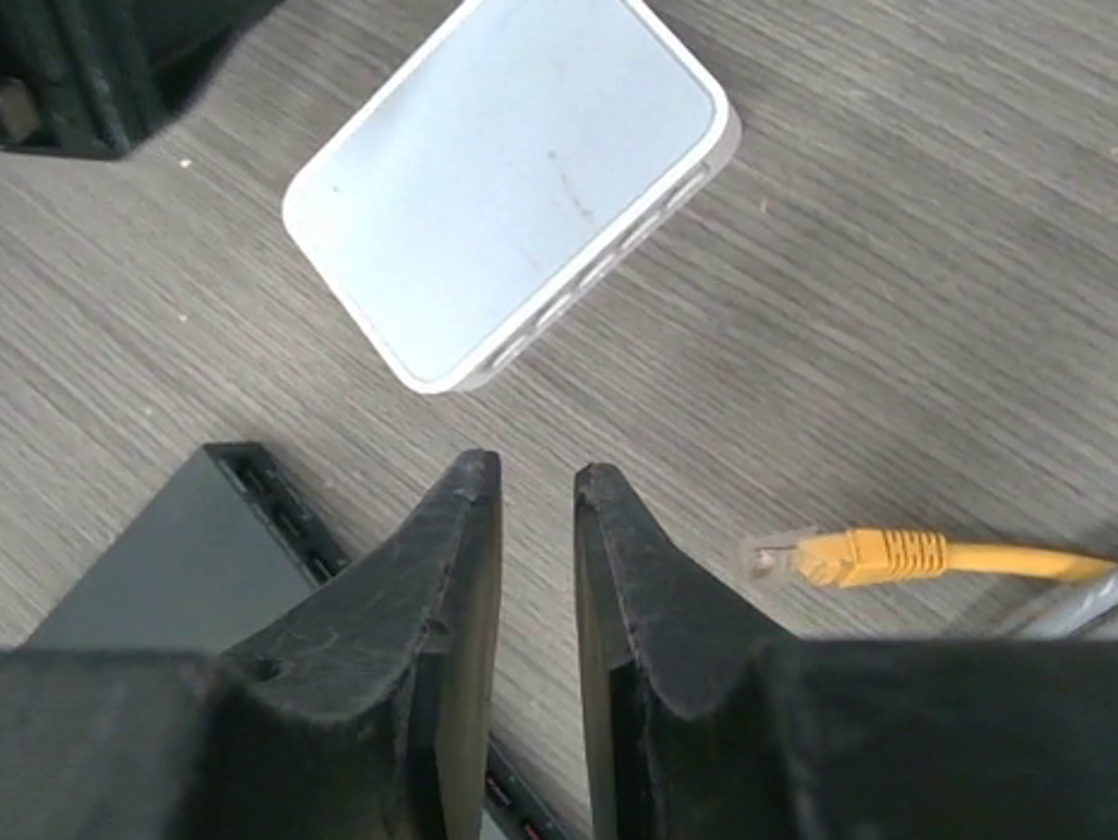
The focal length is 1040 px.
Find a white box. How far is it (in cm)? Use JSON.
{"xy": [548, 126], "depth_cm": 24.5}
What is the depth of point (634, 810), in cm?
6.6
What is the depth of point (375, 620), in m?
0.086
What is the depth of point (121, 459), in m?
0.311
